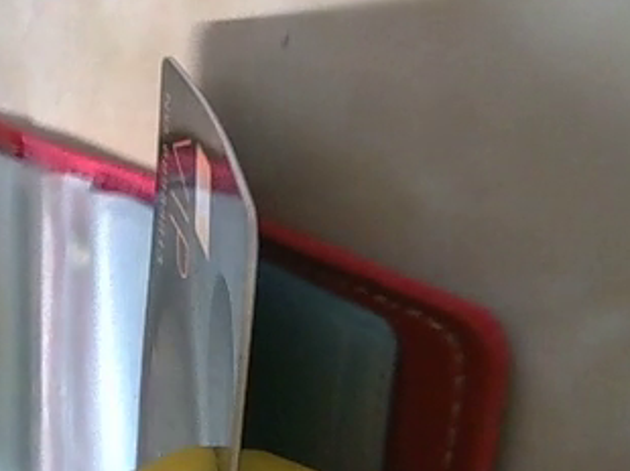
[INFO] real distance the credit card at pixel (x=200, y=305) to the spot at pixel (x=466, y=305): 3 cm
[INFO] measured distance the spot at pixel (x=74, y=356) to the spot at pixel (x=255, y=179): 6 cm
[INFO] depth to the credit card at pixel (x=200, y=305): 10 cm
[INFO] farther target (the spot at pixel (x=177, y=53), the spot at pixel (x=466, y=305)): The spot at pixel (x=177, y=53)
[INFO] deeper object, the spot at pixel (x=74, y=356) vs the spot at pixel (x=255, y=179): The spot at pixel (x=74, y=356)
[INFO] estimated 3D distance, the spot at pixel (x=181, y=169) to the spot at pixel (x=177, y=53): 2 cm
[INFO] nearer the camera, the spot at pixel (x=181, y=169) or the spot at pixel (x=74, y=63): The spot at pixel (x=181, y=169)
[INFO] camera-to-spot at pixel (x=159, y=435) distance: 12 cm
